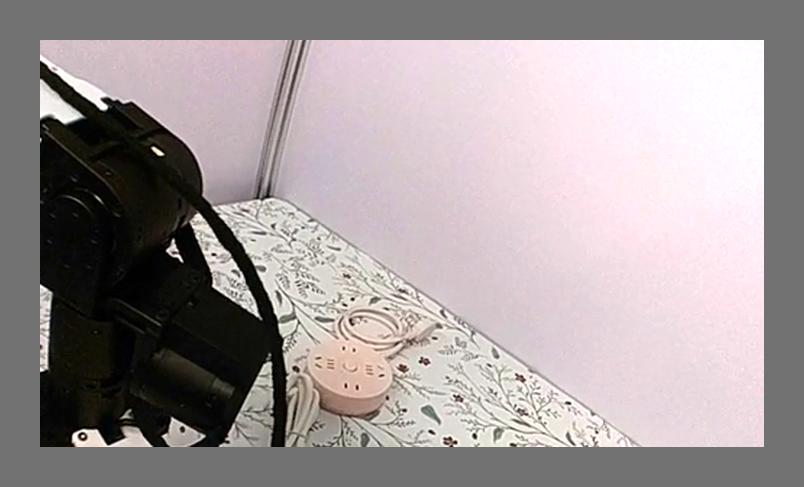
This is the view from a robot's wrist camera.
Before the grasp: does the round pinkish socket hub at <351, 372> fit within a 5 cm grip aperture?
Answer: no
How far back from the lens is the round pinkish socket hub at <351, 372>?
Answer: approx. 55.0 cm
